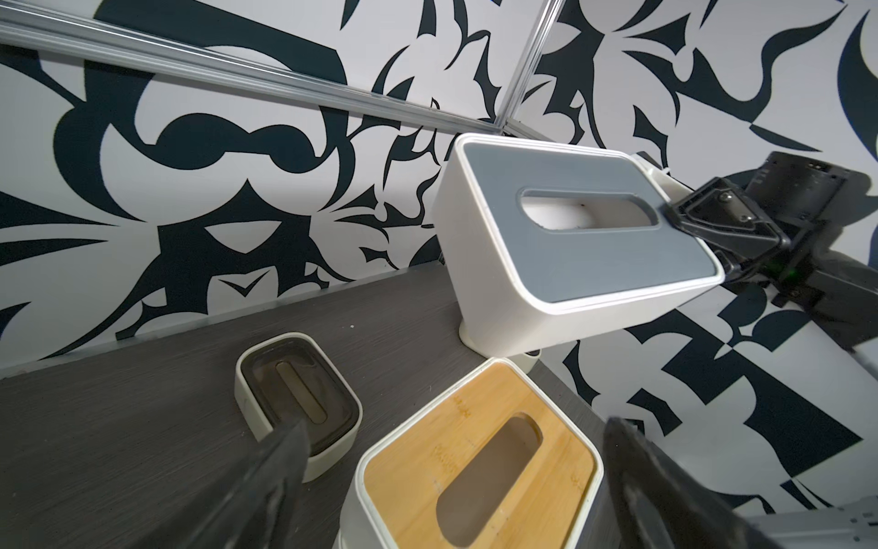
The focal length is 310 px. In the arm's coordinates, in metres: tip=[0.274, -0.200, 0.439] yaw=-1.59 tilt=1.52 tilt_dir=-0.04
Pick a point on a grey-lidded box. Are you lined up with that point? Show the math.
Grey-lidded box: pixel (584, 247)
Going straight down, the gripper lands: below the image
Offset right in the image ≈ 0.075 m
Offset up in the image ≈ 0.106 m
Image right, in the arm's axes = (cos(yaw), sin(yaw)) = (cos(-1.59), sin(-1.59)) = (-0.019, -1.000)
Image up, in the arm's axes = (-sin(yaw), cos(yaw)) = (1.000, -0.019)
Move = offset right × image right + offset up × image up = 0.075 × (-0.019, -1.000) + 0.106 × (1.000, -0.019) = (0.105, -0.077) m
Target = tip + move = (0.274, -0.200) + (0.105, -0.077) = (0.379, -0.277) m
Distance to move = √(0.105² + (-0.077)²) = 0.130 m
Lined up (within 0.02 m)? 0.130 ≥ 0.02, so no
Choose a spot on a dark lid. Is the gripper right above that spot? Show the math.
Dark lid: pixel (297, 395)
Going straight down, the gripper lands: below the image
Offset right in the image ≈ -0.110 m
Offset up in the image ≈ 0.245 m
Image right, in the arm's axes = (cos(yaw), sin(yaw)) = (cos(-1.59), sin(-1.59)) = (-0.019, -1.000)
Image up, in the arm's axes = (-sin(yaw), cos(yaw)) = (1.000, -0.019)
Move = offset right × image right + offset up × image up = -0.110 × (-0.019, -1.000) + 0.245 × (1.000, -0.019) = (0.247, 0.105) m
Target = tip + move = (0.274, -0.200) + (0.247, 0.105) = (0.521, -0.095) m
Distance to move = √(0.247² + 0.105²) = 0.268 m
Lined up (within 0.02 m)? 0.268 ≥ 0.02, so no
